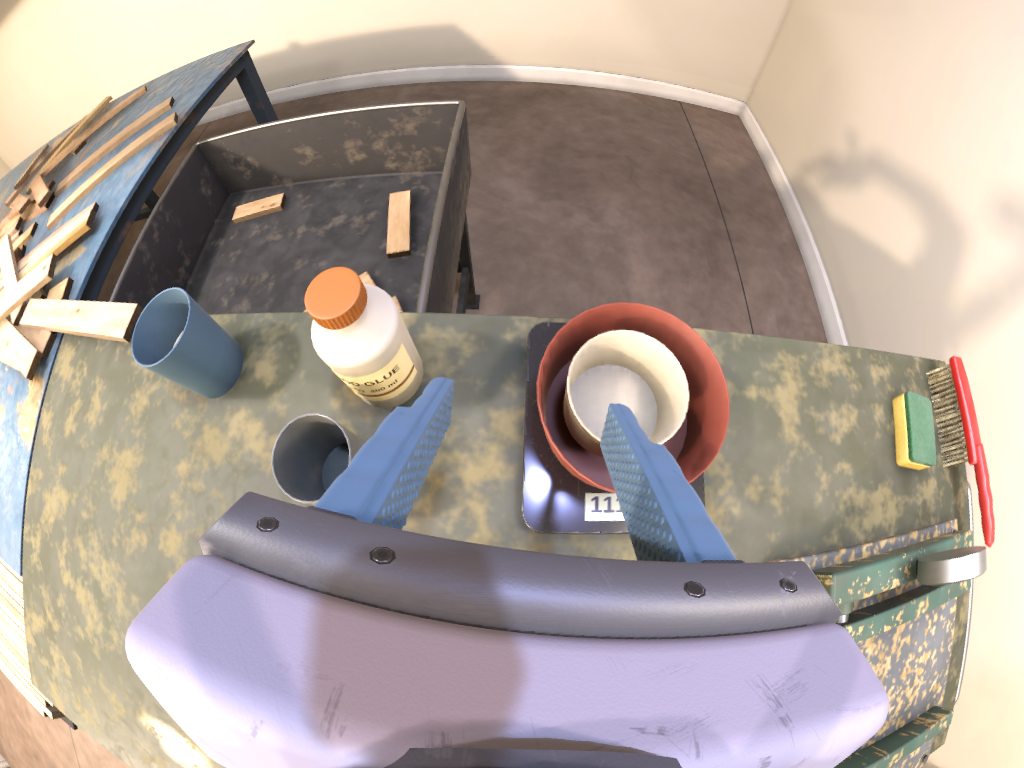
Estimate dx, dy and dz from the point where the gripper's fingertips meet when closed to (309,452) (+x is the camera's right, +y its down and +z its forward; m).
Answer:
(-0.187, 0.046, 0.128)

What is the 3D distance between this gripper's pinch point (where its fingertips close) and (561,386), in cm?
17.6

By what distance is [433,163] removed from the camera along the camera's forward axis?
2.666 ft

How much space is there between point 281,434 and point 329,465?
3.66 inches

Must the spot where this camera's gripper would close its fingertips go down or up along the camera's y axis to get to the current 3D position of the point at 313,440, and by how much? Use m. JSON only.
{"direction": "down", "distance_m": 0.034}

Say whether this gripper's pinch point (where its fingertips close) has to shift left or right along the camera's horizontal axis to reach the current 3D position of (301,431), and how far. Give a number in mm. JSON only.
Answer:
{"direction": "left", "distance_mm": 179}

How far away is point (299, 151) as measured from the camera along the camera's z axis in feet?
2.451

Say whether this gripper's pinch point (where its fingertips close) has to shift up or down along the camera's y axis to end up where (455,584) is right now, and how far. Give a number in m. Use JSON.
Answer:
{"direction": "down", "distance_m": 0.019}

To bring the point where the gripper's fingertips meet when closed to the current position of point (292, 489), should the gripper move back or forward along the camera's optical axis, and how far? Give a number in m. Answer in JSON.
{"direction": "forward", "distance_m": 0.079}

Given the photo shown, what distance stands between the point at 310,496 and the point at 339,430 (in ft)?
0.204

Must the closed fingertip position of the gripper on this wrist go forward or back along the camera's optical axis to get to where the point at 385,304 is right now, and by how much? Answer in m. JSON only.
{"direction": "forward", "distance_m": 0.086}

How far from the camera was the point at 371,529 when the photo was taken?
0.074 m

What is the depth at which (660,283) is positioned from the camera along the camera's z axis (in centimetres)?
138.3

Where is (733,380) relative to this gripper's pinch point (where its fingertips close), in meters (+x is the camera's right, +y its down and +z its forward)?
(0.229, -0.018, 0.197)

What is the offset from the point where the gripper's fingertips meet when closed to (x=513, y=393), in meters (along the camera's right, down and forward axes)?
(-0.007, -0.006, 0.190)

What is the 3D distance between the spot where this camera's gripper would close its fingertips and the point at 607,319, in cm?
17.8

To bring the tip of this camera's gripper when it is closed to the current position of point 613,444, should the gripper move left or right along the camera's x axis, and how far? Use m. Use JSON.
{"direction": "right", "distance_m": 0.037}

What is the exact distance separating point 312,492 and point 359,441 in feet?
0.233

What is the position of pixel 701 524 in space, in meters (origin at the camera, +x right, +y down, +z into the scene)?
(0.055, 0.041, 0.108)

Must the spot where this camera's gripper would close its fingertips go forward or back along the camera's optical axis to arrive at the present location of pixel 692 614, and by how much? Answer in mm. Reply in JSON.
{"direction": "back", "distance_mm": 146}
